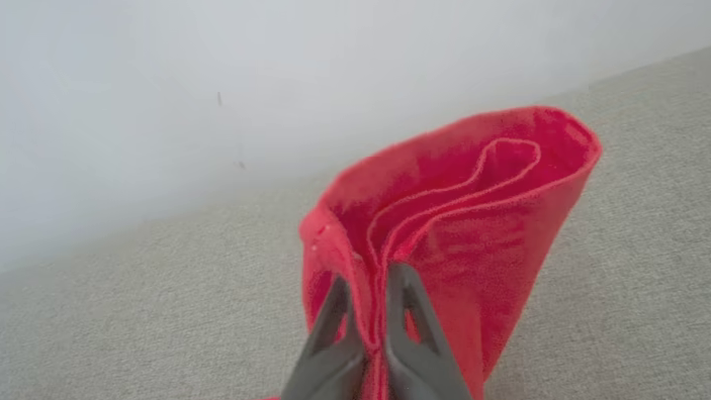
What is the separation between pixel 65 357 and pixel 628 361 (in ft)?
1.003

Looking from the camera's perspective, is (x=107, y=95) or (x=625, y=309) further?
(x=107, y=95)

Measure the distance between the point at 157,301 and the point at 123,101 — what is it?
34.3cm

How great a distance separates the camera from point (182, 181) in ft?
2.187

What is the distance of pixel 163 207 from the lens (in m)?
0.699

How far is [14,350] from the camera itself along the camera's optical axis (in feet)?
1.045

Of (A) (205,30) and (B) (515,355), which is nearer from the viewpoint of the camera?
(B) (515,355)

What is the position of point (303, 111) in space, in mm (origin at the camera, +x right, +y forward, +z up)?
(-58, 581, 101)

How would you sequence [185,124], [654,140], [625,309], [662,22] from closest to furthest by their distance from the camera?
[625,309] < [654,140] < [662,22] < [185,124]

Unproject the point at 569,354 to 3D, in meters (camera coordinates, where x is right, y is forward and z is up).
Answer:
(0.092, 0.204, -0.066)

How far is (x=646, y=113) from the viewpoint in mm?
291

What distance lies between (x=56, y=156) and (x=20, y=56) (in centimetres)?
14.3

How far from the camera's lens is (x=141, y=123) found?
0.593 m

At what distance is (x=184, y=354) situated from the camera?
0.889 ft

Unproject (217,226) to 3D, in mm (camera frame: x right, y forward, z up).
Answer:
(-91, 337, -18)

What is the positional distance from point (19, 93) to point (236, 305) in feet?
1.456

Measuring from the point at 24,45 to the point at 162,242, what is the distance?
321mm

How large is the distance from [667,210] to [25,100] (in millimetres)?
625

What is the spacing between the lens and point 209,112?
0.582 metres

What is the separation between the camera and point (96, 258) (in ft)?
1.170

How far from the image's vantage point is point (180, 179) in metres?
0.664

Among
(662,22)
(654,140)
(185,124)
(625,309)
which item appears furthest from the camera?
(185,124)
